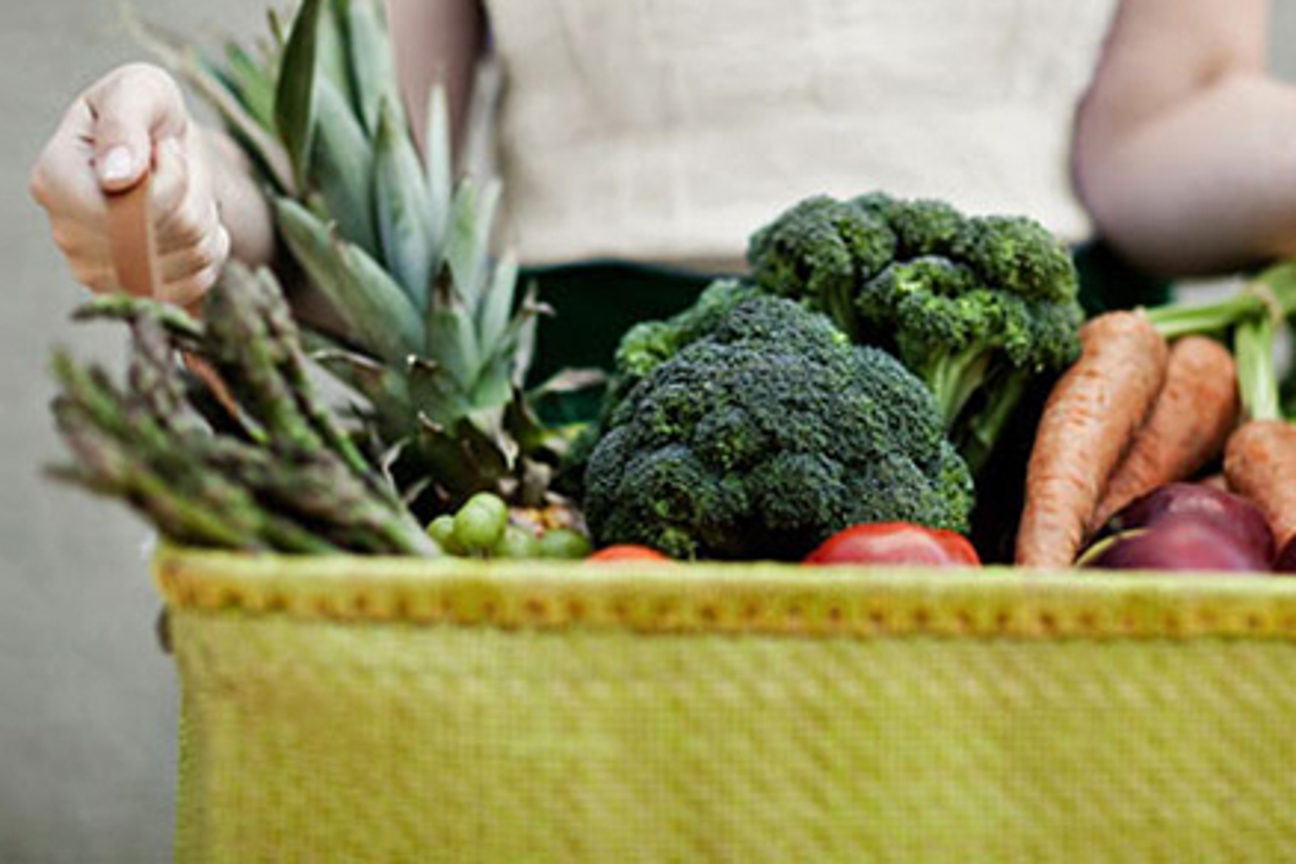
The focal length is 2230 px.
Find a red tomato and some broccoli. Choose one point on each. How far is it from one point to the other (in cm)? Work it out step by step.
Red tomato: at (895, 545), depth ≈ 75.0 cm
Broccoli: at (770, 442), depth ≈ 81.2 cm
Difference in the image plane ≈ 5.3 cm
Depth difference = 81.2 - 75.0 = 6.2 cm
Distance = sqrt(difference in the image plane^2 + depth difference^2) = sqrt(5.3^2 + 6.2^2) = 8.2 cm
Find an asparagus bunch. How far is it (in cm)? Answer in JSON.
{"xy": [229, 436], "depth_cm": 71.7}
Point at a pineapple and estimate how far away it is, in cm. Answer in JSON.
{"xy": [392, 247], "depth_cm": 96.1}
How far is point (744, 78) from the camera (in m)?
1.148
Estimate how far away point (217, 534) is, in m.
0.666
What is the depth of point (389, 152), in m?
0.953
